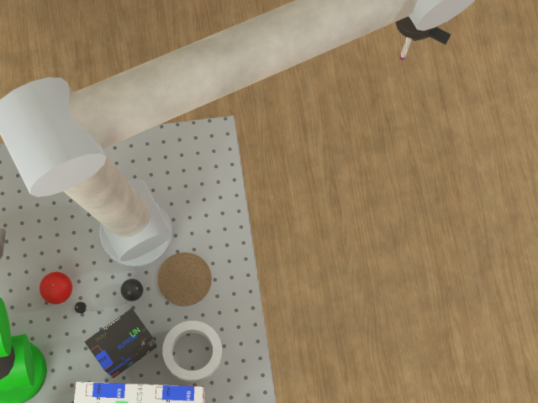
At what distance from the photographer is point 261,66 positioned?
1332mm

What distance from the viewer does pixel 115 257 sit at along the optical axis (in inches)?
75.17

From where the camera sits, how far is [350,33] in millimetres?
1375

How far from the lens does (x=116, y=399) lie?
5.236 ft

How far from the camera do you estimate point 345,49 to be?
9.526ft

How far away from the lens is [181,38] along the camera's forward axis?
2886 millimetres

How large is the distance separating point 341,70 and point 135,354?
1.334m

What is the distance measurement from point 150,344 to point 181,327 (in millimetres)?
77

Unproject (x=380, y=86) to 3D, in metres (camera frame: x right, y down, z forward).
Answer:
(0.318, -0.330, 2.880)

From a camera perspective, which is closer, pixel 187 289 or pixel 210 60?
pixel 210 60

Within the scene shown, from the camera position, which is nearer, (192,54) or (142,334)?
(192,54)

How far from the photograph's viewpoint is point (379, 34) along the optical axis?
292.1 cm

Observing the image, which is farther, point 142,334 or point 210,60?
point 142,334

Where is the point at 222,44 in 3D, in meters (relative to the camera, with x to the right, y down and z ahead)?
(-0.061, -0.205, 1.315)

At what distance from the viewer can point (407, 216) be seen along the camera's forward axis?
278.5cm

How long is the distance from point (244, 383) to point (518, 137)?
4.374ft

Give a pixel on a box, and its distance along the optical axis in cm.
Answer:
(121, 343), 174.3 cm

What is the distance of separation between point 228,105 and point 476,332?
928mm
